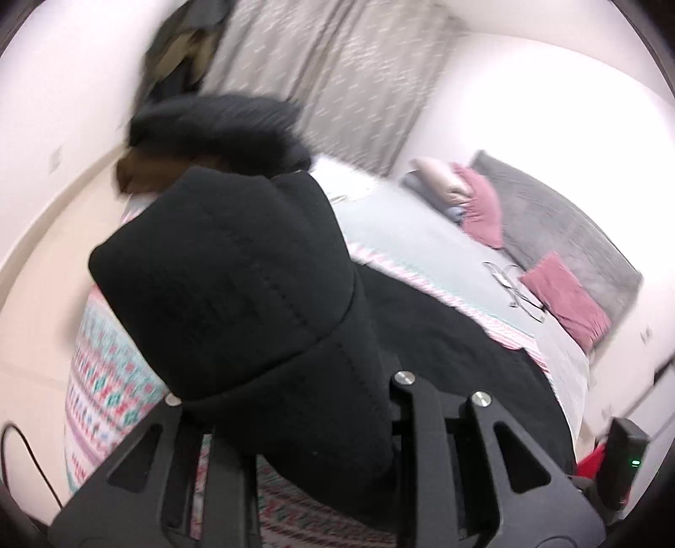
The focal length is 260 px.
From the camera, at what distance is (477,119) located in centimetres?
182.3

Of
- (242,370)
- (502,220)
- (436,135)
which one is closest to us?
(242,370)

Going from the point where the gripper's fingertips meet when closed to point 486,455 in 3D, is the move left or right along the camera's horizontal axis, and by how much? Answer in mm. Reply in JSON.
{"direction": "right", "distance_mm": 42}

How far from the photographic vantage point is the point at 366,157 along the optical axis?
2480mm

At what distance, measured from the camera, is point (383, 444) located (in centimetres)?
6.3

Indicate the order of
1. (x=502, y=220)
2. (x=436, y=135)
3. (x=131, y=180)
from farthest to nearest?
(x=436, y=135), (x=502, y=220), (x=131, y=180)

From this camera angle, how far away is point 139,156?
28.2 centimetres

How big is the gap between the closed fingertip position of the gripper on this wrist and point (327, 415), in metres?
0.071

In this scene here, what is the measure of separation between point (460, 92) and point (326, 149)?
1555 mm

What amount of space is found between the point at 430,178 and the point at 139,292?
182.9 cm

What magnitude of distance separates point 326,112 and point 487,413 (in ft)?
8.073

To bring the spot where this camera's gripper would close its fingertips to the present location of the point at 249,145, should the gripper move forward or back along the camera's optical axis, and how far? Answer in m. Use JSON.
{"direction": "forward", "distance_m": 0.185}

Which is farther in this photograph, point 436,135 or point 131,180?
point 436,135

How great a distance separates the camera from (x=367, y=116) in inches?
86.08

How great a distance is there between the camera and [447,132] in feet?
6.909

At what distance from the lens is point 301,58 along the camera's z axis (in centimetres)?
161.0

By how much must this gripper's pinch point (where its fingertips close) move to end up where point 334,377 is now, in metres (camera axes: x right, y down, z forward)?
(0.002, -0.008, -0.069)

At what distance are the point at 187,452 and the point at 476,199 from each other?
1833 millimetres

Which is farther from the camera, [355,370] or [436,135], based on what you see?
[436,135]

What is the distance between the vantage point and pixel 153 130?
0.259 metres

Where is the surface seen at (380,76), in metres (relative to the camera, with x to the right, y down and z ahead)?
(0.497, -1.878, 1.943)

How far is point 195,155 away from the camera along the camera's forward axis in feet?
0.995

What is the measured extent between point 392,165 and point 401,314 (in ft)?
8.747

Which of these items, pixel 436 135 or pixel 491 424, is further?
pixel 436 135

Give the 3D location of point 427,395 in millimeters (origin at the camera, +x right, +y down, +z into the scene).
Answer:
(32, 41, 74)

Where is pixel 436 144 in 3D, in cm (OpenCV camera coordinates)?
(107.6, -127.7, 221.4)

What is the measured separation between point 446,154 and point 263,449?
264.7cm
